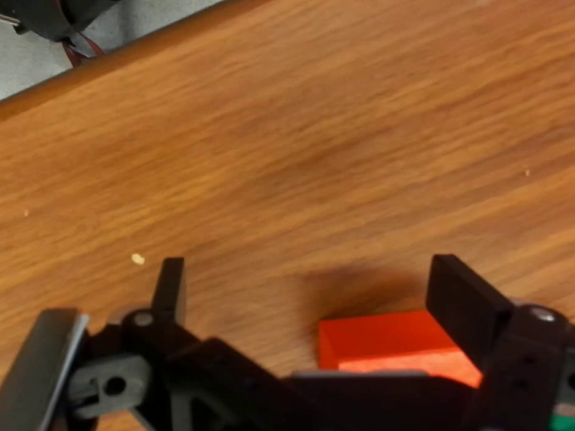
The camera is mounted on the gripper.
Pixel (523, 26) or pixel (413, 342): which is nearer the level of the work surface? Pixel (523, 26)
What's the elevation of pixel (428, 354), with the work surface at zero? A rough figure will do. 0.03m
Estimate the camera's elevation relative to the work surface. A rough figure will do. 0.18m
